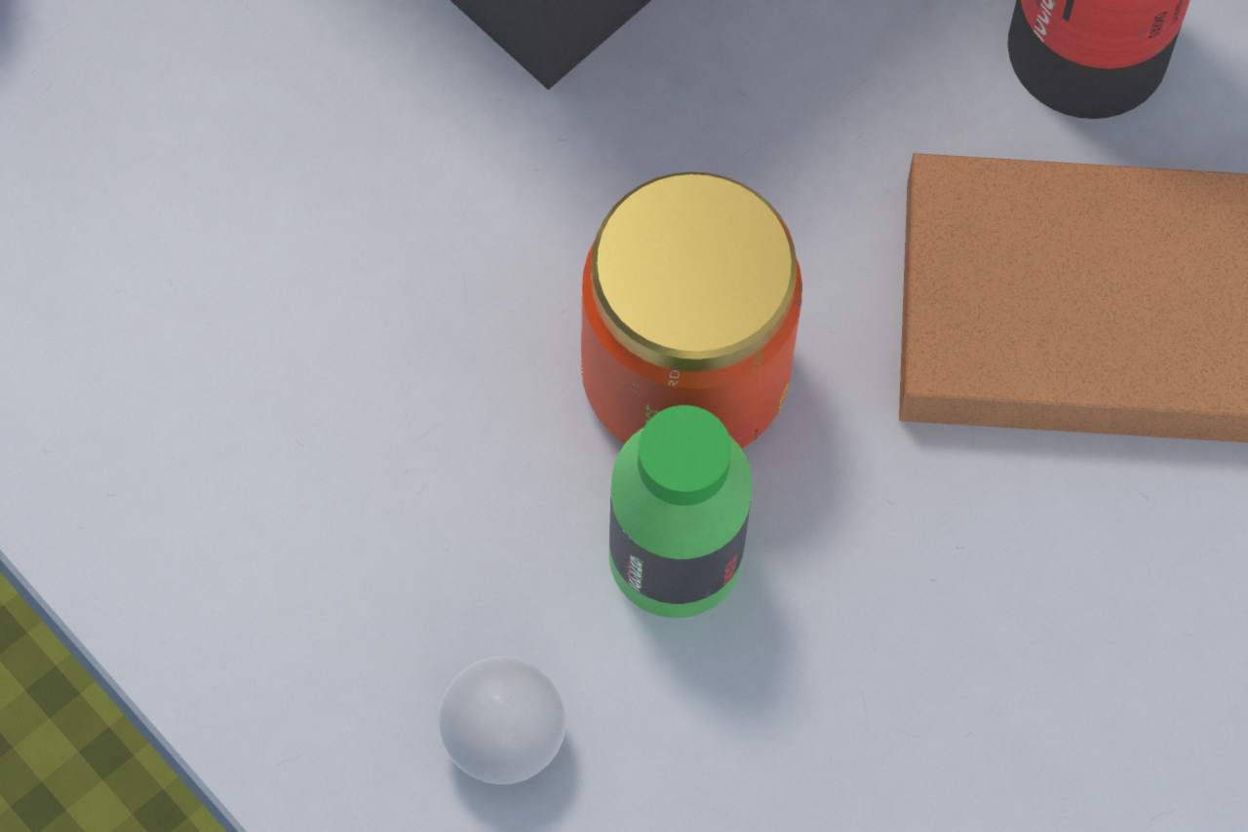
The 3D distance between the bottle @ (679, 513) and the jar @ (690, 306) comes to 0.07 metres.
The ball is roughly 0.04 metres across.
From the image, the width of the jar is estimated at 0.07 metres.
